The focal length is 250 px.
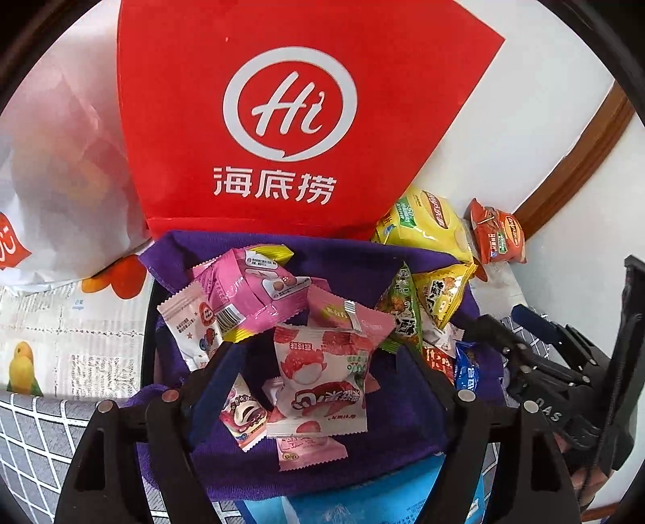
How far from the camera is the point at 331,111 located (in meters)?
0.13

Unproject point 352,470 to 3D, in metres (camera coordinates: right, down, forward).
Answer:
(0.024, 0.133, 0.135)

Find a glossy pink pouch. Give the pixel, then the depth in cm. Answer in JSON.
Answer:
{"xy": [250, 290], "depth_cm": 14.9}

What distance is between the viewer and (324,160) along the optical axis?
164 mm

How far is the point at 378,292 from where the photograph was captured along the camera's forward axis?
0.26m

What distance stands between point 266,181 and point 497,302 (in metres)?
0.38

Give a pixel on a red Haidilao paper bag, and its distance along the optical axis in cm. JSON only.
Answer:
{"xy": [290, 120], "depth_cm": 13.3}

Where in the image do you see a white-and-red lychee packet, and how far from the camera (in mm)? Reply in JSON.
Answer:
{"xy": [322, 382], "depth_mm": 129}

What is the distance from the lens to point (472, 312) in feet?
0.82

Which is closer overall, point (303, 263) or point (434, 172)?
point (303, 263)

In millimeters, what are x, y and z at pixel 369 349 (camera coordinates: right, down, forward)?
(32, 44, 149)

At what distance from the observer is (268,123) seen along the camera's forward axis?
133 mm

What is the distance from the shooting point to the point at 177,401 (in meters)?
0.06

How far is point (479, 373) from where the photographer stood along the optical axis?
0.21 metres

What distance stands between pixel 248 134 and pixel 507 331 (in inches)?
8.88

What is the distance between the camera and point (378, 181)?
0.19 meters

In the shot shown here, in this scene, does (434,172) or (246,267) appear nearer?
(246,267)

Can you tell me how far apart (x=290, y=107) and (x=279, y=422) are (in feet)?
0.63

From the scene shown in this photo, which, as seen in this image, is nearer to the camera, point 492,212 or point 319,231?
point 319,231

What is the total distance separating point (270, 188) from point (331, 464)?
0.695ft
